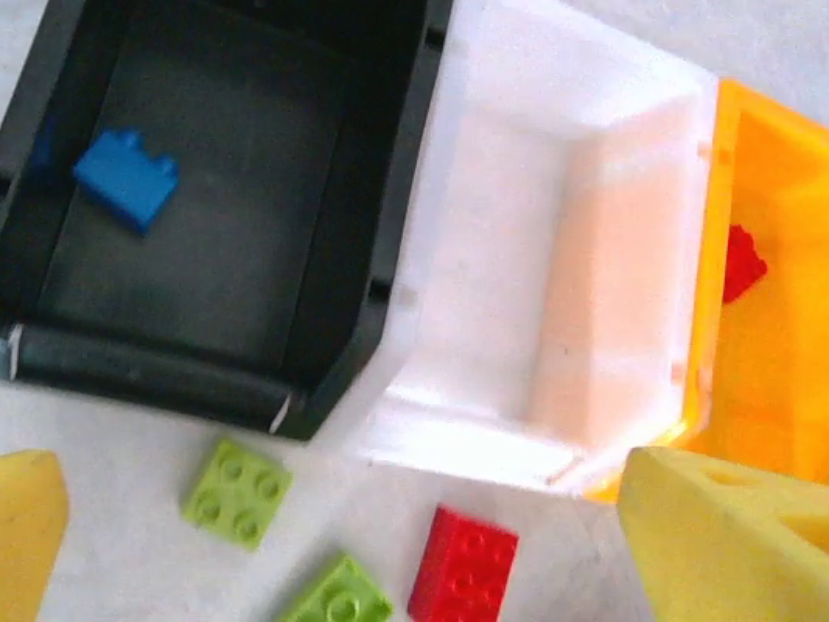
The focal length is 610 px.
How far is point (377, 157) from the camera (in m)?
0.218
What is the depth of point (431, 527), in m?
0.270
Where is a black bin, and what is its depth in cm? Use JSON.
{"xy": [377, 109], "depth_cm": 23.7}
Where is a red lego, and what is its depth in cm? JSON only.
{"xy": [738, 266], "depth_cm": 31.6}
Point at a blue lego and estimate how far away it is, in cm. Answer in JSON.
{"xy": [129, 176], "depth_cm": 21.5}
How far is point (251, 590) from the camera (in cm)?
24.4
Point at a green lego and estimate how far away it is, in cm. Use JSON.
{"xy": [234, 493], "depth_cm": 22.8}
